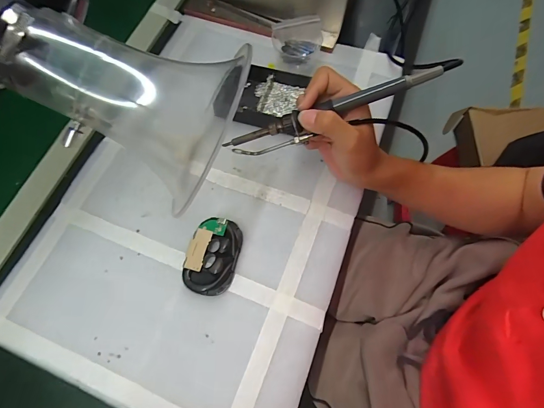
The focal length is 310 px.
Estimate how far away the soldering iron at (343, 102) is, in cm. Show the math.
Edge pixels: (238, 153), (454, 60)
Physical size parallel to the image plane ≈ 22.6 cm
Size in pixels = sqrt((454 - 238)^2 + (153 - 60)^2) = 235 px
Depth = focal length * physical size / size in pixels = 310 * 22.6 / 235 = 29.8 cm
